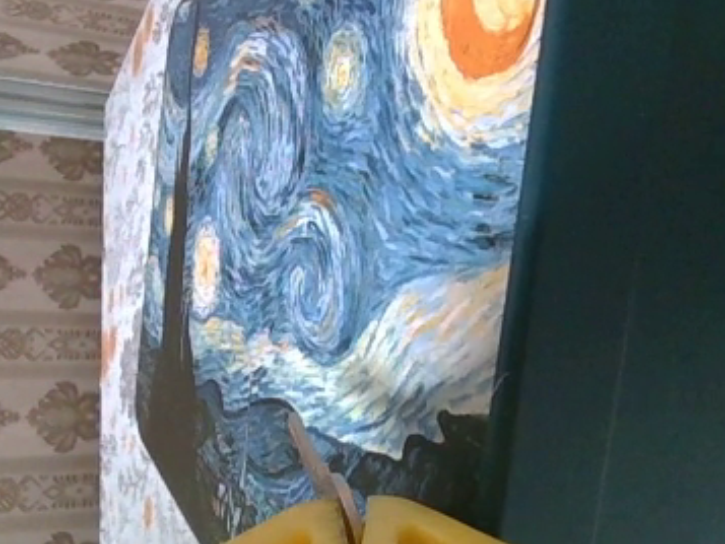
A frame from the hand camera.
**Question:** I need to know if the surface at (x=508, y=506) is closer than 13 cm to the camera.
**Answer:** Yes.

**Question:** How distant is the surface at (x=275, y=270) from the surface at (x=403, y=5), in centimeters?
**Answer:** They're about 5.6 cm apart.

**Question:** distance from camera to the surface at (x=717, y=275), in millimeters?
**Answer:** Its depth is about 96 mm.

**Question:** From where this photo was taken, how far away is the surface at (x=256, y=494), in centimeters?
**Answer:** 14.6 cm.

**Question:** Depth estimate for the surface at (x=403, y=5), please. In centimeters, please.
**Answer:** The camera is 10.6 cm from the surface at (x=403, y=5).

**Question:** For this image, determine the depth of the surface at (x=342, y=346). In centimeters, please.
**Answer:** 11.8 cm from the camera.

